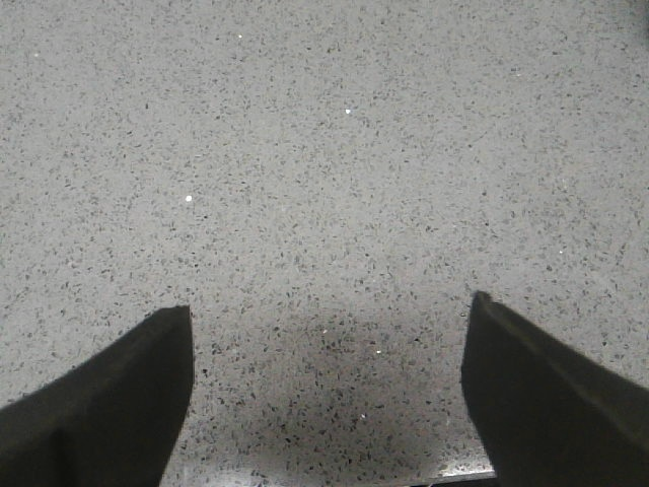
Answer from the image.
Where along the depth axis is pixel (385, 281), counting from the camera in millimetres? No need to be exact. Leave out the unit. 277
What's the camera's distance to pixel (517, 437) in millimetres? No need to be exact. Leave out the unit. 91
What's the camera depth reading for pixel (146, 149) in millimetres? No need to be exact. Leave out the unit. 317
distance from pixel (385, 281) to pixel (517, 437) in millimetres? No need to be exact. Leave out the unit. 187
